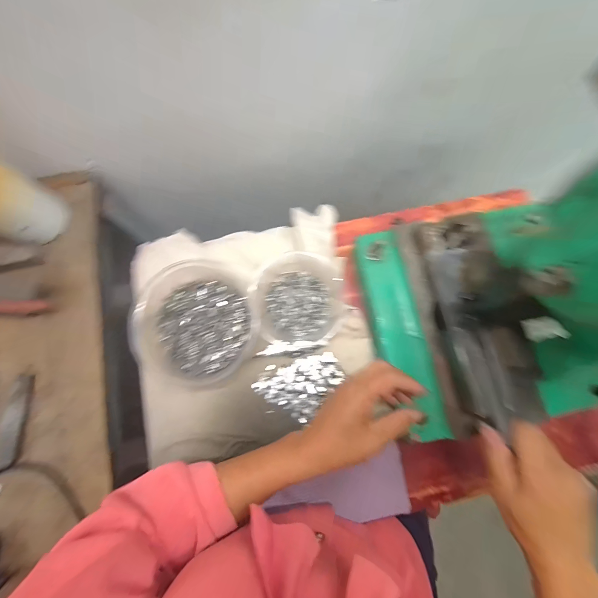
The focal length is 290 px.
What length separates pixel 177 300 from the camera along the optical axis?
359 millimetres

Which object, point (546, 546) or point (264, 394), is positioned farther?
point (264, 394)

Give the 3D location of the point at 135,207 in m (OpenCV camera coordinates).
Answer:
(-0.271, -0.151, 0.472)

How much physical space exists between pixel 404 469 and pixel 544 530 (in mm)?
141

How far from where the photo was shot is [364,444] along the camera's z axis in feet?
0.839

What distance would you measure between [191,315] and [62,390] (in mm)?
182

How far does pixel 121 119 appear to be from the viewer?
392 mm

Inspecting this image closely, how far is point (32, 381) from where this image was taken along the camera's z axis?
347mm

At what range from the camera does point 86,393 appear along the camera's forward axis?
35.2 cm

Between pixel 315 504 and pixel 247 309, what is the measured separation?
252mm

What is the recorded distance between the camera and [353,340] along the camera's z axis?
0.386 m

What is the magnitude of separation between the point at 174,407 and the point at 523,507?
1.236ft

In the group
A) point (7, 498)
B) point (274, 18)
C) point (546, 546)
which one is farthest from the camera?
point (274, 18)

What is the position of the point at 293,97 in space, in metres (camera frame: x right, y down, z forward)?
(-0.010, -0.334, 0.474)

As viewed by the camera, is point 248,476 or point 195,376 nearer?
point 248,476

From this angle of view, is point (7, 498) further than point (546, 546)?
Yes

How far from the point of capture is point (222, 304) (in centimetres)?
35.7

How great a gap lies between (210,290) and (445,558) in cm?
121.9

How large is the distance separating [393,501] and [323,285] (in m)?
0.286

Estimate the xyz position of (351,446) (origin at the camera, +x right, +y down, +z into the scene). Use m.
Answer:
(0.047, 0.132, 0.255)

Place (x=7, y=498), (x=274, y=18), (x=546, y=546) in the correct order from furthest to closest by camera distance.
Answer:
(x=274, y=18), (x=7, y=498), (x=546, y=546)

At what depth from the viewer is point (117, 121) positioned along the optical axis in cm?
38.9

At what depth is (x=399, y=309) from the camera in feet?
1.154
